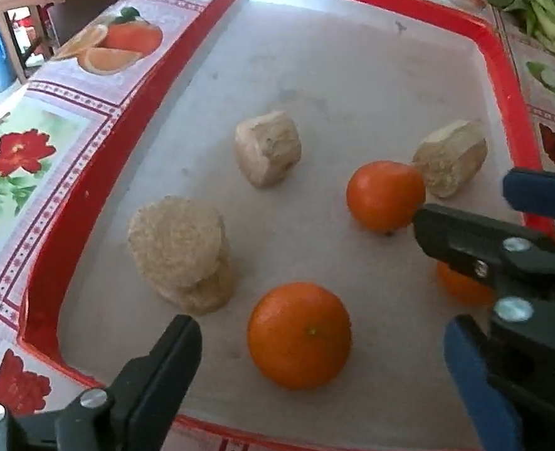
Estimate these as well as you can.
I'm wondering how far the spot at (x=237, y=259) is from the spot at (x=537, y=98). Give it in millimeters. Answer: It comes to 263 mm.
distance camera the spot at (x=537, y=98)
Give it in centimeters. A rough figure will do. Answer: The depth is 24 cm.
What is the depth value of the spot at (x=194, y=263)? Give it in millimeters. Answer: Maybe 128 mm.
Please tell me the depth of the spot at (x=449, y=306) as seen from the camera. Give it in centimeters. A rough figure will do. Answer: Somewhere near 15 cm.
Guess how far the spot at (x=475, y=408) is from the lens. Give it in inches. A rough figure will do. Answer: 3 in, roughly.
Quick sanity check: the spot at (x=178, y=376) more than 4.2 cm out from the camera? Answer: Yep.
